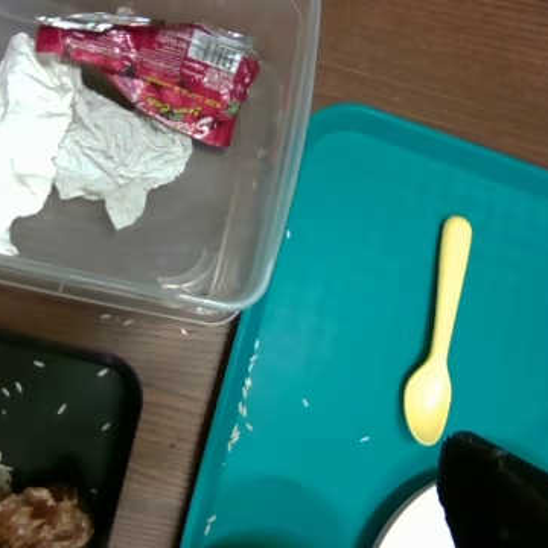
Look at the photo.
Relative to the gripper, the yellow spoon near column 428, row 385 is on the right.
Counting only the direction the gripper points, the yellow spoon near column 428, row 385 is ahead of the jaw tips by 19.3 cm.
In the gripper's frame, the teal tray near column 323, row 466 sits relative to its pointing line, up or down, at 18.3 cm down.
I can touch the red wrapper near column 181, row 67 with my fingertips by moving 1.5 cm to the left, 5.3 cm up and 27.2 cm forward.
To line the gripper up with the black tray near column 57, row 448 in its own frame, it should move 9.0 cm to the left and 15.6 cm down.
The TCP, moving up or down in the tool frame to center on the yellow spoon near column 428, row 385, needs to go 13.9 cm down.
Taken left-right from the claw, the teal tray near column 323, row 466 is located 7.8 cm to the right.
